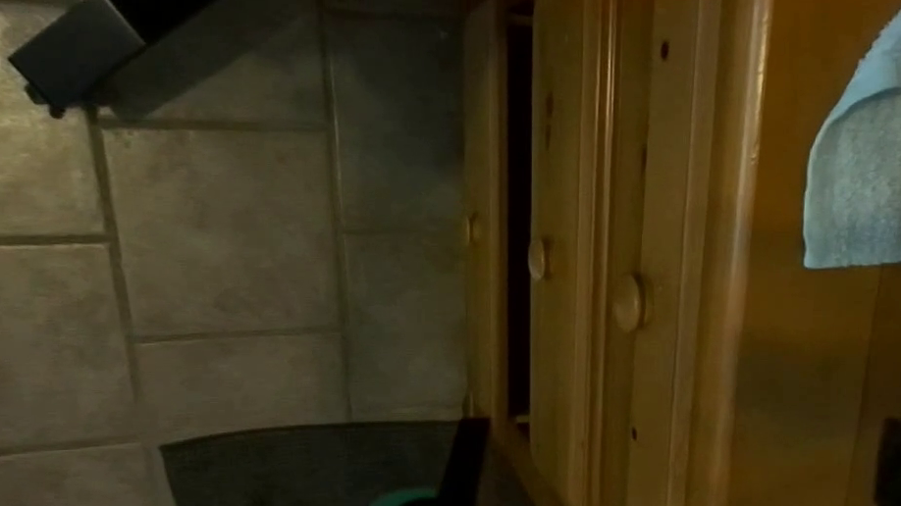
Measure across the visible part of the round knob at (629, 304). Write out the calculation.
Actual size ≈ 4.3 cm
Edges: (629, 275), (629, 331)
Size in the image = 331 - 275 = 56 px
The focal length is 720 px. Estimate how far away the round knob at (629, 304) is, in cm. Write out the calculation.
Distance = focal length · actual size / size in the image = 720 · 4.3 / 56 = 55.3 cm
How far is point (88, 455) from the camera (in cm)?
113.6
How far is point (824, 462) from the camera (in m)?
0.406
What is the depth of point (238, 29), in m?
1.019
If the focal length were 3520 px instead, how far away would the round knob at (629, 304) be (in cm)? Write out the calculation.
Distance = focal length · actual size / size in the image = 3520 · 4.3 / 56 = 270.3 cm
